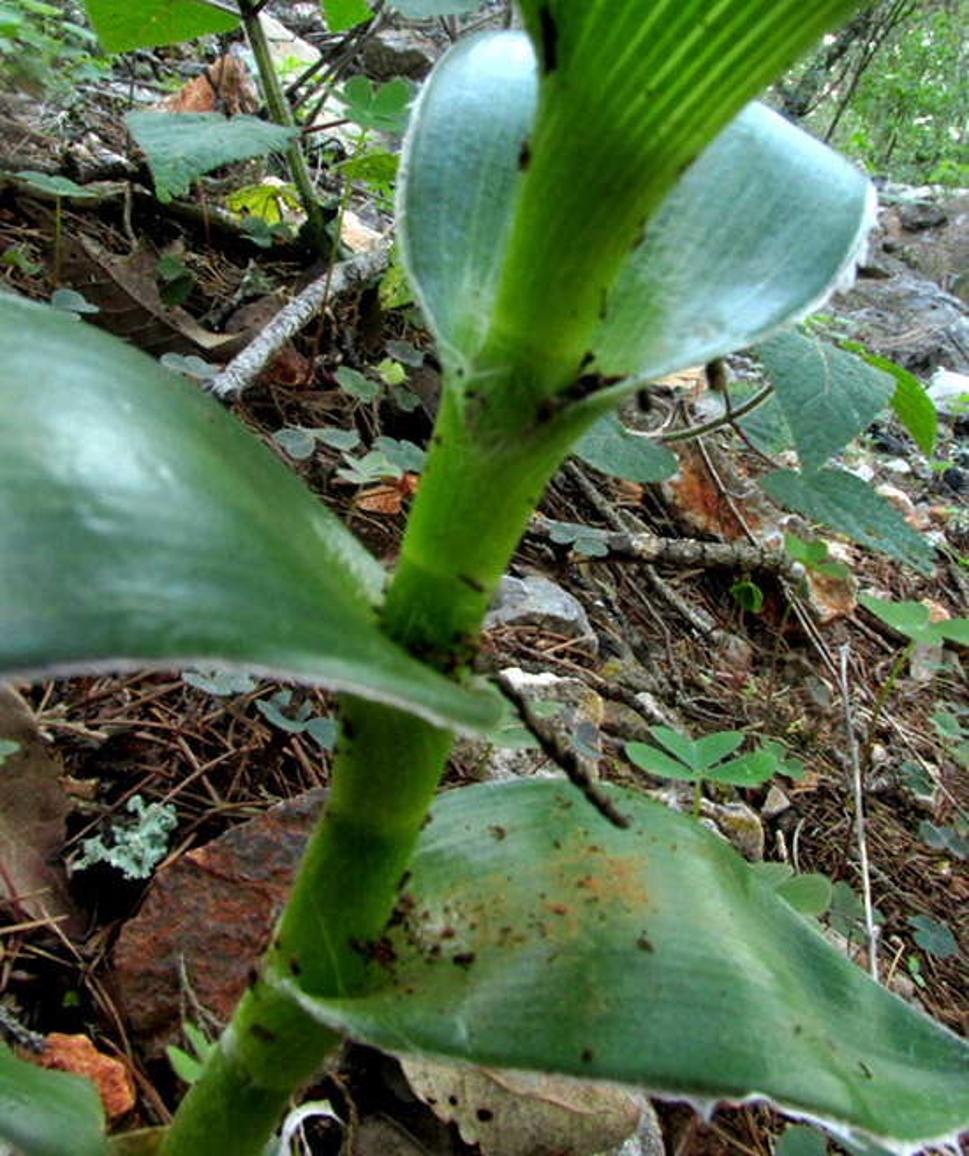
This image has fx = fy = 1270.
I want the depth gap: how far behind the pale green leaf underside at 686,252 is the gray rock at 539,608?
Roughly 289 millimetres.

What distance is there between point 645,277 and the gray rock at 539,608?
Roughly 304 millimetres.

What is the depth value of point 691,645?
Roughly 615 millimetres.

Tell me: point 645,277 or the rock at 207,924, which is nearer the camera?
Point 645,277.

Along the viewing direction, how far away is point 488,873?
Roughly 279 millimetres.

What's the z-distance of point 751,175 from the camera?
Roughly 263 millimetres.

Could you work out the distance between the pale green leaf underside at 686,252 and the rock at 207,924?
Roughly 236 millimetres.

